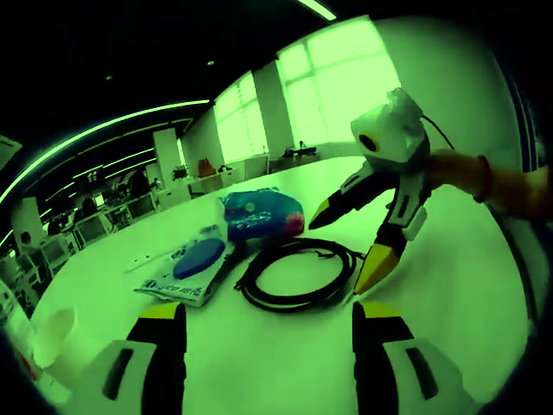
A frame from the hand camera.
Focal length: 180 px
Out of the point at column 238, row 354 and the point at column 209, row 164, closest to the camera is the point at column 238, row 354.
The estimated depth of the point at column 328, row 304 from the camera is 15.8 cm.
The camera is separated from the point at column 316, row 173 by 90.0 cm.
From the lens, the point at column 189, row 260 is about 25.6 cm away.
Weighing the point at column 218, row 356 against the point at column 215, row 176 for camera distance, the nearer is the point at column 218, row 356.
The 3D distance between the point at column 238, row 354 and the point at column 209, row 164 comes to 340.6 cm.
